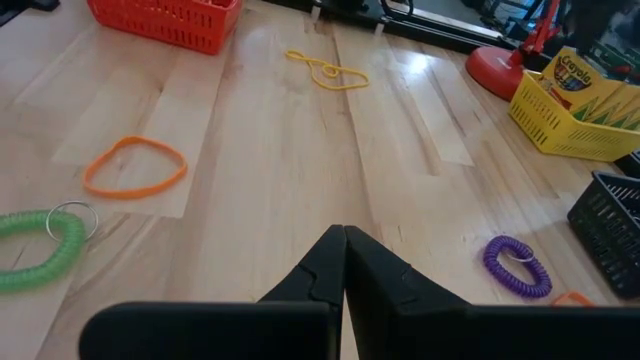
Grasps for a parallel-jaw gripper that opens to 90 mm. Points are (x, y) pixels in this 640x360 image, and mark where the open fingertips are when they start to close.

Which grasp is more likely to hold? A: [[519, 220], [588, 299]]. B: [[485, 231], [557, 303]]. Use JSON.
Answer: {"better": "B", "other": "misses"}

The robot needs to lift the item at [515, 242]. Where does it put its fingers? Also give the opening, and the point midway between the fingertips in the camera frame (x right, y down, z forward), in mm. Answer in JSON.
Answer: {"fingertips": [[500, 227], [530, 316]], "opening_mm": 80, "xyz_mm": [158, 69, 258]}

